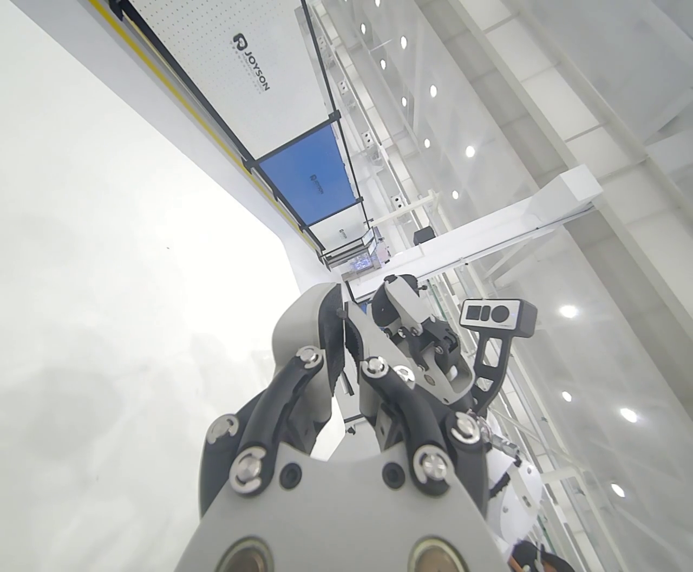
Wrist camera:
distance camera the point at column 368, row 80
479.3 centimetres
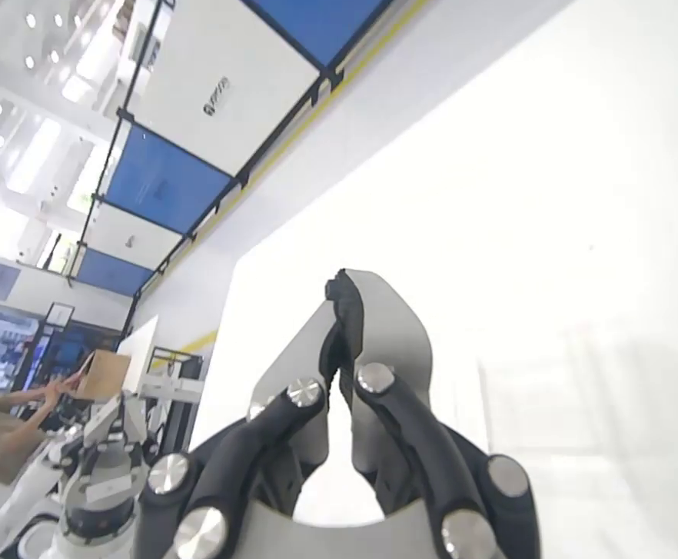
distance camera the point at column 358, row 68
233.9 centimetres
